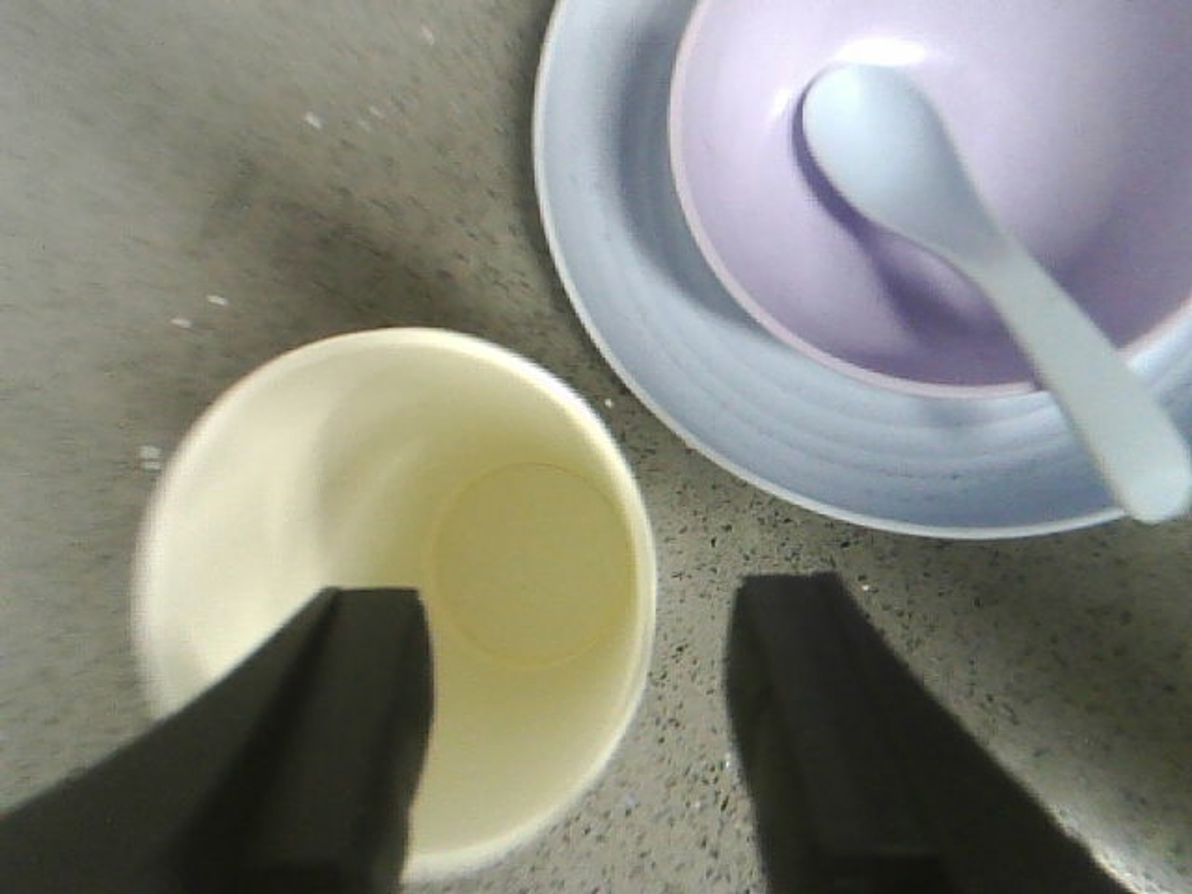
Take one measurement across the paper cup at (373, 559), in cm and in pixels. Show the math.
Physical size ≈ 9.4 cm
Edges: (185, 440), (628, 721)
Size in pixels = √((628 − 185)² + (721 − 440)²) = 525 px
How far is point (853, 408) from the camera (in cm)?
26.3
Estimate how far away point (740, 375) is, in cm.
26.7
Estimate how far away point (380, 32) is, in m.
0.31
